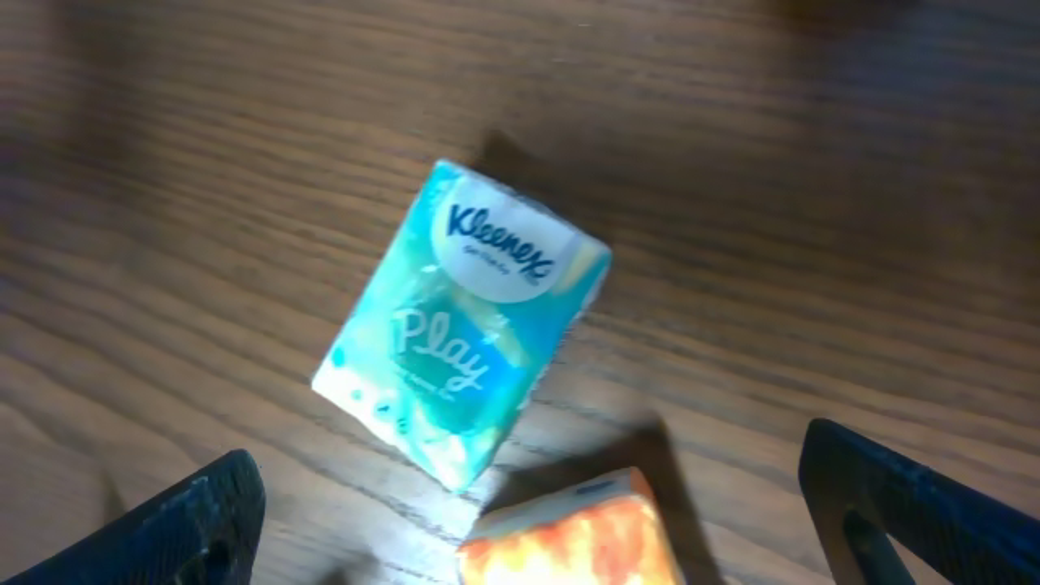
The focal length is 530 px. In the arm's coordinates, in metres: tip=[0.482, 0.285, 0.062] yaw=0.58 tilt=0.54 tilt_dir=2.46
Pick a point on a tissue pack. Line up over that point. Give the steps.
Tissue pack: pixel (465, 340)
Spot straight below the gripper: (554, 425)
Error right in the image ~ -0.018 m
Error up in the image ~ 0.025 m
Image right, in the arm's axes = (cos(yaw), sin(yaw)) = (cos(0.58), sin(0.58)) = (0.836, 0.548)
Image up, in the arm's axes = (-sin(yaw), cos(yaw)) = (-0.548, 0.836)
Move = error right * image right + error up * image up = -0.018 * (0.836, 0.548) + 0.025 * (-0.548, 0.836) = (-0.029, 0.011) m
Goal = tip + move = (0.482, 0.285) + (-0.029, 0.011) = (0.453, 0.296) m
Distance to move = sqrt((-0.029)**2 + 0.011**2) = 0.031 m
Already lined up (within 0.02 m)? 0.031 >= 0.02, so no
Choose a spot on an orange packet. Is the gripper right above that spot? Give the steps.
Orange packet: pixel (577, 528)
Spot straight below the gripper: (554, 425)
Error right in the image ~ 0.009 m
Error up in the image ~ -0.020 m
Image right, in the arm's axes = (cos(yaw), sin(yaw)) = (cos(0.58), sin(0.58)) = (0.836, 0.548)
Image up, in the arm's axes = (-sin(yaw), cos(yaw)) = (-0.548, 0.836)
Move = error right * image right + error up * image up = 0.009 * (0.836, 0.548) + (-0.020) * (-0.548, 0.836) = (0.018, -0.012) m
Goal = tip + move = (0.482, 0.285) + (0.018, -0.012) = (0.500, 0.273) m
Distance to move = sqrt(0.018**2 + (-0.012)**2) = 0.022 m
Lined up (within 0.02 m)? 0.022 >= 0.02, so no
